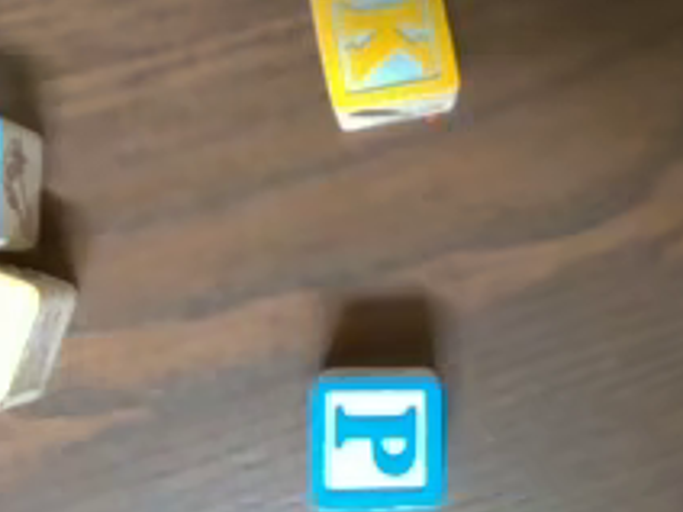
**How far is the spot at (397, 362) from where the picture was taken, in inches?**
10.7 in

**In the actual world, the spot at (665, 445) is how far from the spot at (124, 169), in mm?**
157 mm

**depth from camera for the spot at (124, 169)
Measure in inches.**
10.9 in

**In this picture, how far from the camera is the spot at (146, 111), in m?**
0.277 m

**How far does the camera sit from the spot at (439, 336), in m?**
0.272 m

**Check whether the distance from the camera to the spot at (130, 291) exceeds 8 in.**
Yes

